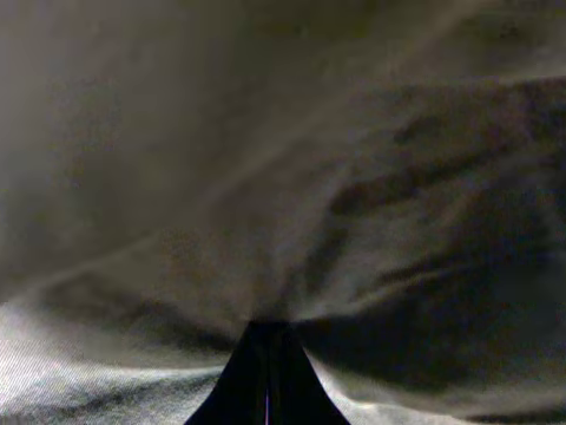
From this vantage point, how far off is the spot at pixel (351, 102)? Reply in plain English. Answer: In camera coordinates, the spot at pixel (351, 102) has a depth of 85mm.
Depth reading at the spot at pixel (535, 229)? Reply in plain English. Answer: The spot at pixel (535, 229) is at a depth of 98mm.
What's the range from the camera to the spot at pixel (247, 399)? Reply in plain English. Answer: The spot at pixel (247, 399) is at a depth of 59mm.
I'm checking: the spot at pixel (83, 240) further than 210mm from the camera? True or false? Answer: false
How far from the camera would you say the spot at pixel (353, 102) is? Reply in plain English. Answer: Relative to the camera, the spot at pixel (353, 102) sits at a depth of 85mm.
